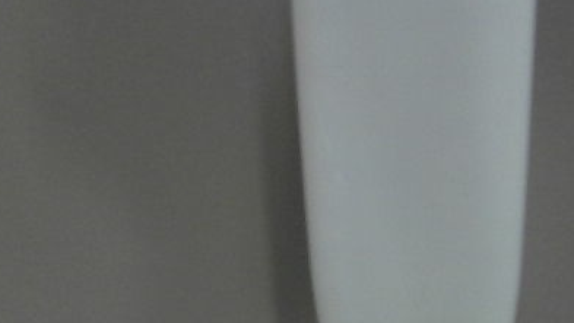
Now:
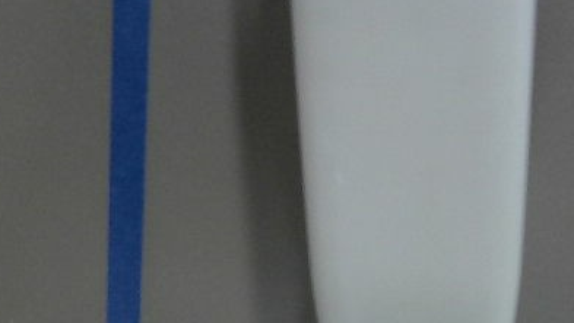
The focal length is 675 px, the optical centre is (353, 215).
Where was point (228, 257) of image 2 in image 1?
out of view
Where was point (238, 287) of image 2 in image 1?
out of view
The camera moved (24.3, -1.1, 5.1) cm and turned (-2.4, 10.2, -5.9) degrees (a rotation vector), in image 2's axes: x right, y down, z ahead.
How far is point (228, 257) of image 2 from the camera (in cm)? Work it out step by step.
In image 1: out of view, so can't triangulate
Depth by eye ≈ 20.3 cm
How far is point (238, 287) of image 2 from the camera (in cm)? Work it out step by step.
In image 1: out of view, so can't triangulate
Depth by eye ≈ 20.6 cm
